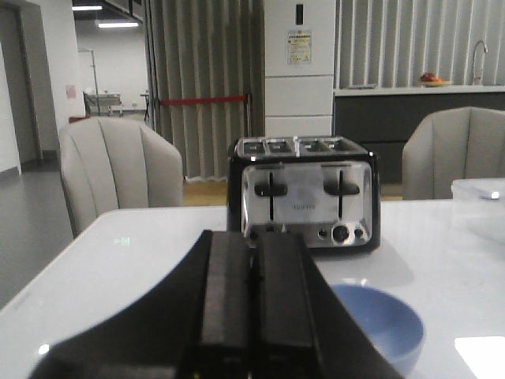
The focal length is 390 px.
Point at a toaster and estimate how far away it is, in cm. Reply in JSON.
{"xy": [311, 187], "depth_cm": 63.6}
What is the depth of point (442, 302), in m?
0.53
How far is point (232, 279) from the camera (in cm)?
9.2
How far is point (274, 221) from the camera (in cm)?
64.9
